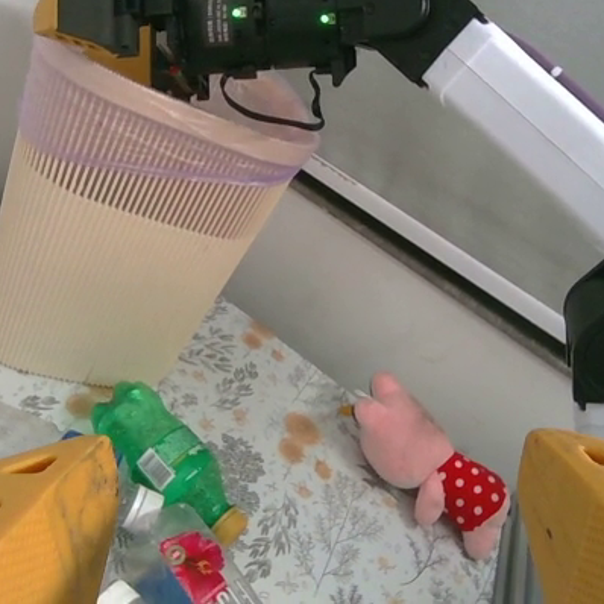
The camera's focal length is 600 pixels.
Operator: Would it be wrong to say the green bottle at (169,460) is in the left half of the picture?
Robot: no
Operator: Splitting the image down the middle, would the left piece hold less or more of the matte beige bin at (138,198) than the right piece?
Robot: more
